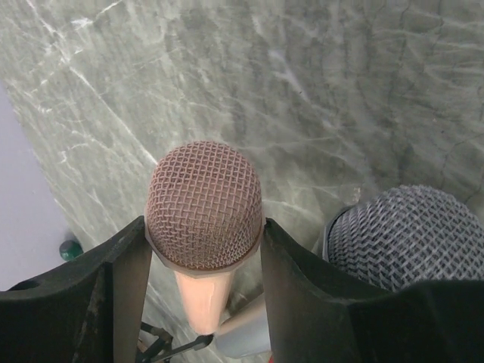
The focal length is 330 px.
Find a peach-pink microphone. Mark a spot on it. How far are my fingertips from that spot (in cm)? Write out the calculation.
Where the fingertips would meet: pixel (206, 221), depth ≈ 14.9 cm
Peach-pink microphone: pixel (203, 213), depth ≈ 11.4 cm
Ahead = object depth - fingertip depth = 11.4 - 14.9 = -3.5 cm
Right of the fingertips ≈ 0.0 cm
Down from the fingertips ≈ -0.7 cm
Total distance = sqrt(ahead^2 + right^2 + down^2) = sqrt((-3.5)^2 + 0.0^2 + (-0.7)^2) = 3.6 cm
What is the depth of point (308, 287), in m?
0.068
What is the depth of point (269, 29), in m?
0.134
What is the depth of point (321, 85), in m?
0.130
